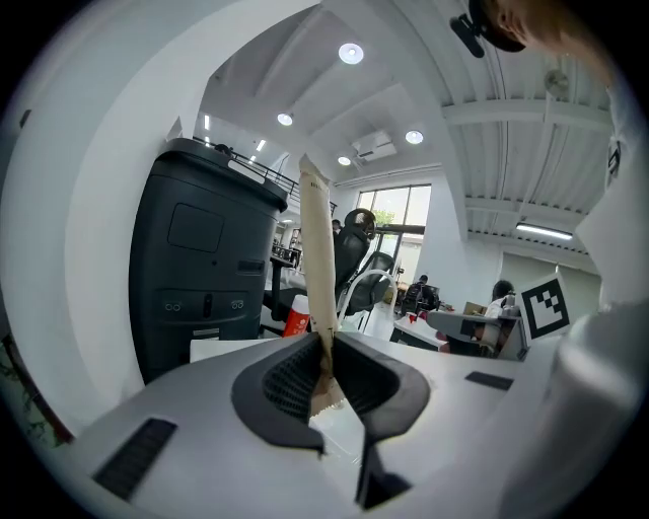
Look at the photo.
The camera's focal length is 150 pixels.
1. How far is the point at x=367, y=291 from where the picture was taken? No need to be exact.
Approximately 1535 mm.
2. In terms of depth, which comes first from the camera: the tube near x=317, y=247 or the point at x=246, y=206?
The tube near x=317, y=247.
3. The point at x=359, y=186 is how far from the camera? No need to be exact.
Approximately 6223 mm.
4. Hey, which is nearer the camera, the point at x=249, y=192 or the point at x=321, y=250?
The point at x=321, y=250.
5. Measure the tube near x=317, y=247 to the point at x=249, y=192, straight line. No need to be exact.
Approximately 495 mm.
